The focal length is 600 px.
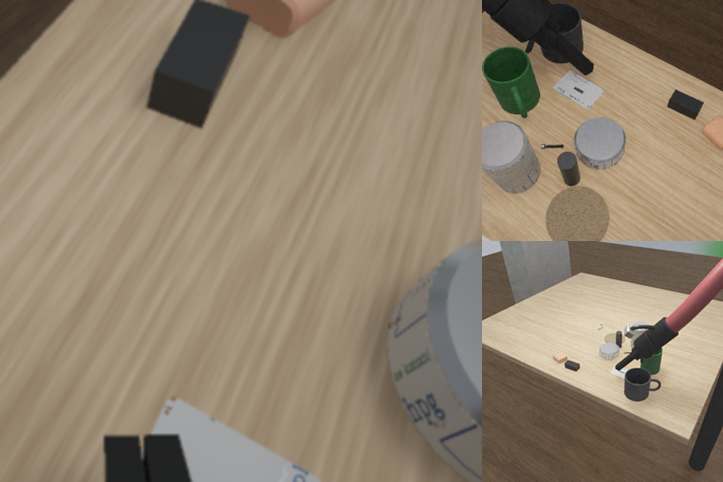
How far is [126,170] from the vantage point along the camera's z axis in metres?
0.249

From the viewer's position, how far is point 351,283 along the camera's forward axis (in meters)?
0.251

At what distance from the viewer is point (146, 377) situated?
0.681 feet

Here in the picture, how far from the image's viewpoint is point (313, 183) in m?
0.272

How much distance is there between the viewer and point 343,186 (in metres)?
0.276
